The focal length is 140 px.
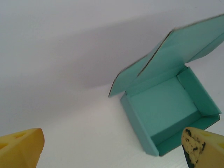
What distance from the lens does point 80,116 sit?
9.40 inches

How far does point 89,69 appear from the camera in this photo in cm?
27.2

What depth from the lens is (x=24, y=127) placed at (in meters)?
0.217

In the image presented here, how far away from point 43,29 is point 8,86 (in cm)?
13.4

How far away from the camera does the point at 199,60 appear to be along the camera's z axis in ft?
1.099

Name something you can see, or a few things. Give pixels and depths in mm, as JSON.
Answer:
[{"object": "paper box", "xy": [164, 112], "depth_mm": 271}]

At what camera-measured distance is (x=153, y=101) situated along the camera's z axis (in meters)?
0.274

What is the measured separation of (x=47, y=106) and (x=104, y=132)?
0.352 ft

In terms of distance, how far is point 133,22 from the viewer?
0.338 metres

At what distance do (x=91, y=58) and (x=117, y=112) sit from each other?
12.0 centimetres

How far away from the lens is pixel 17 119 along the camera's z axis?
0.219 m

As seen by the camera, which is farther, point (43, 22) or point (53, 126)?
point (43, 22)

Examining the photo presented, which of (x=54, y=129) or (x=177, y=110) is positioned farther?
(x=177, y=110)

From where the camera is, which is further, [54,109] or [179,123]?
[179,123]

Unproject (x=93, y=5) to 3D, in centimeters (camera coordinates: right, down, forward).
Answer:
(-4.3, -19.2, 33.2)

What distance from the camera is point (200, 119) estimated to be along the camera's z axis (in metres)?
0.274

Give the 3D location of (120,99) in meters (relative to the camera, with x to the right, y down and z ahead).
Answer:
(0.017, 0.030, 0.263)

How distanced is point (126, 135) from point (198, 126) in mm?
138
